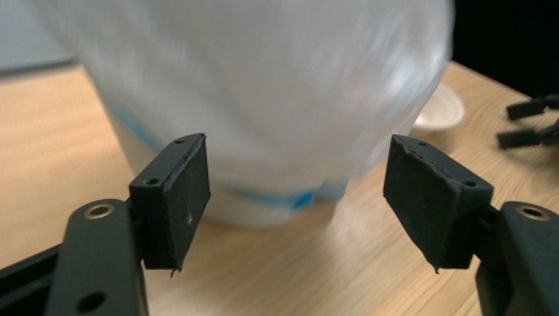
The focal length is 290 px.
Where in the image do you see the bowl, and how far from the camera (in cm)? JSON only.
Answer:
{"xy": [441, 112], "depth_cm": 38.2}

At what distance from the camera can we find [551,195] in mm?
298

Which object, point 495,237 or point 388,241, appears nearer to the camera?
point 495,237

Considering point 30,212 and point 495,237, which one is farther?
point 30,212

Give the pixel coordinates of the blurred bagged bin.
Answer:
[264,86]

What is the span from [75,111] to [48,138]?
0.149 ft

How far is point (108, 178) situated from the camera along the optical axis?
0.835 ft

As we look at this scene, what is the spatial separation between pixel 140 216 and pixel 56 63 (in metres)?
1.794

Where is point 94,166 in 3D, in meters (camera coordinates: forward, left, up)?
(0.262, 0.170, -0.008)

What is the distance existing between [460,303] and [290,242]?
0.134 metres

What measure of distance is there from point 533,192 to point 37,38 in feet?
6.023

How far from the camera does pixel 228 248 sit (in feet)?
0.733

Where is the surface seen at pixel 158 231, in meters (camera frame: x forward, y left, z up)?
(0.073, 0.031, -0.019)

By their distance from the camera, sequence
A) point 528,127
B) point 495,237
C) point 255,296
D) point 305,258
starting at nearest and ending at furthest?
point 495,237, point 255,296, point 305,258, point 528,127

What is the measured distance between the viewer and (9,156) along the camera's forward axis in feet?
0.851

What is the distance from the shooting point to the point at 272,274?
213 millimetres

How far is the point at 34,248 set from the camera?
8.13 inches

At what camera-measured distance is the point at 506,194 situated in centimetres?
29.2

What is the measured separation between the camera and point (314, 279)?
0.213 metres
